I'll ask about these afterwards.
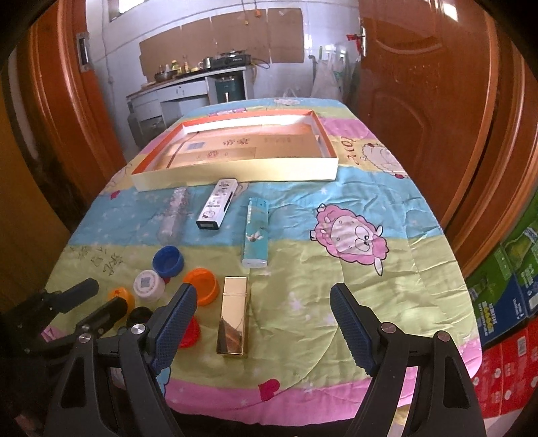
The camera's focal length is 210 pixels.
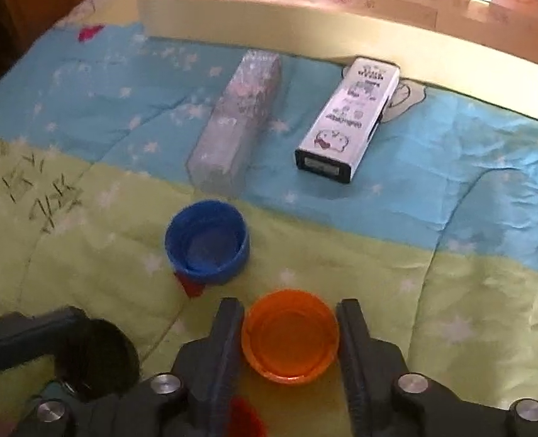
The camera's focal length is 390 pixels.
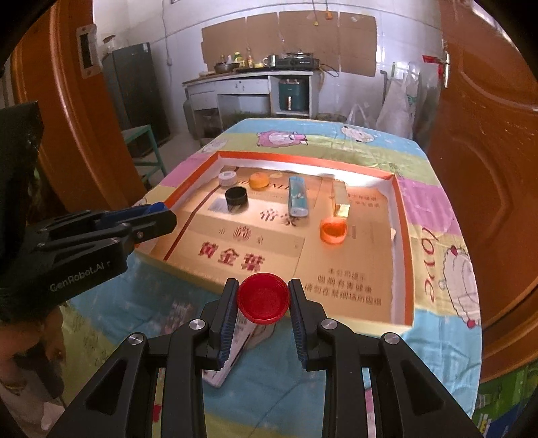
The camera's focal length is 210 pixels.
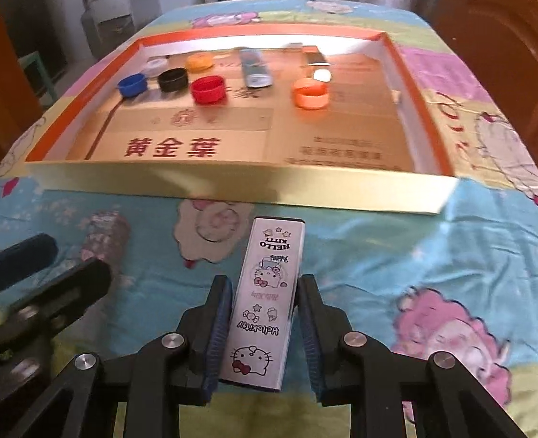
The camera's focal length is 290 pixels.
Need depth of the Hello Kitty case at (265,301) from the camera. Around 115 millimetres.
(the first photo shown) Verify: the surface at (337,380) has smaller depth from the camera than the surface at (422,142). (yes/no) Yes.
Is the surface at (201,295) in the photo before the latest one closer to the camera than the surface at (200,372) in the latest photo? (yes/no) No.
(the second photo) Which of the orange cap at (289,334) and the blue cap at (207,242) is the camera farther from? The blue cap.
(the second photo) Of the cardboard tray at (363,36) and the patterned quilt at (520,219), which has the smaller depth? The patterned quilt.
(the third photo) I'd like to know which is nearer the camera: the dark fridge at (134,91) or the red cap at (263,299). The red cap.
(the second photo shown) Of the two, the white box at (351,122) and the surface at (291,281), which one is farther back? The white box at (351,122).
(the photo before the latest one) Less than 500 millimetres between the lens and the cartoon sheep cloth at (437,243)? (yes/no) Yes.
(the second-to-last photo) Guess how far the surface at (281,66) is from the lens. Around 1173 millimetres.
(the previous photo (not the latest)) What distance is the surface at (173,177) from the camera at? Around 359 millimetres.
